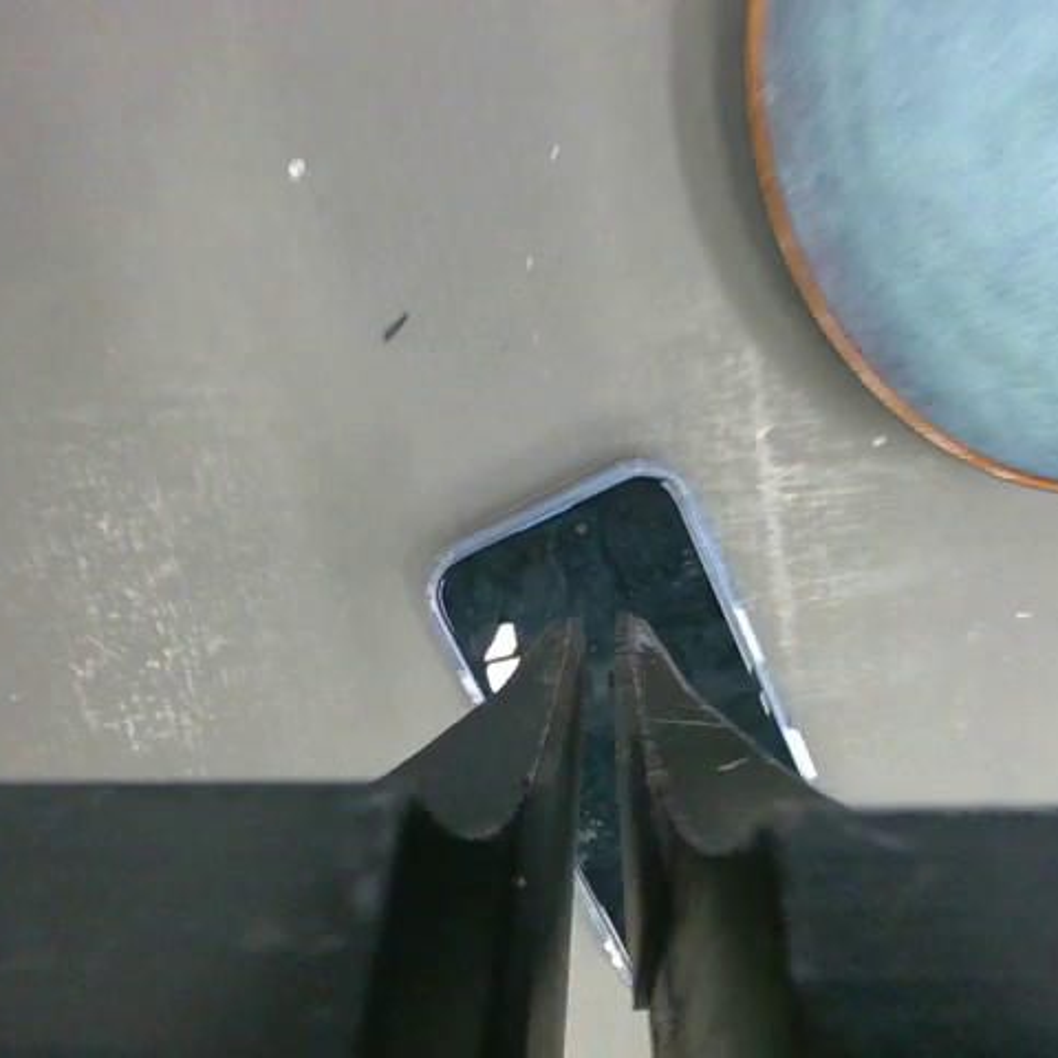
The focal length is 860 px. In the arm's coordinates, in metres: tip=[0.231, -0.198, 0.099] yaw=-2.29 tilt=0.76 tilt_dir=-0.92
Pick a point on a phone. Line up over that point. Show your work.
Phone: pixel (616, 545)
Going straight down, the gripper lands at: (547, 568)
Offset right in the picture ≈ 0.017 m
Offset up in the picture ≈ 0.006 m
Picture right, in the arm's axes = (cos(yaw), sin(yaw)) = (cos(-2.29), sin(-2.29)) = (-0.659, -0.752)
Picture up, in the arm's axes = (-sin(yaw), cos(yaw)) = (0.752, -0.659)
Move = offset right · picture right + offset up · picture up = 0.017 · (-0.659, -0.752) + 0.006 · (0.752, -0.659) = (-0.007, -0.017) m
Target = tip + move = (0.231, -0.198) + (-0.007, -0.017) = (0.224, -0.215) m
Length of the move = √((-0.007)² + (-0.017)²) = 0.018 m
Lined up before moving (within 0.02 m)? 0.018 < 0.02, so yes
